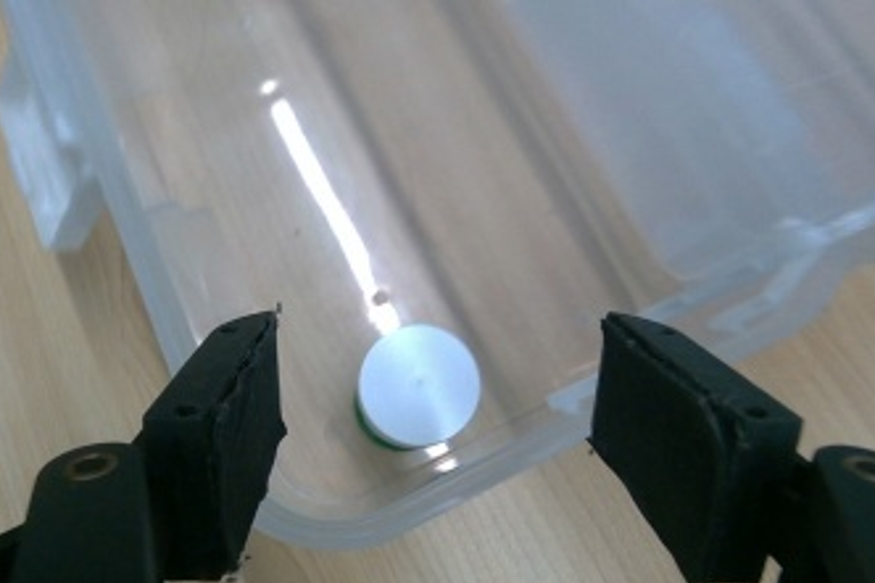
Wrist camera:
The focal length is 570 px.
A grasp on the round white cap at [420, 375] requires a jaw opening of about 40 millimetres.
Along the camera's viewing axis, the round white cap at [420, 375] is 193 millimetres out.
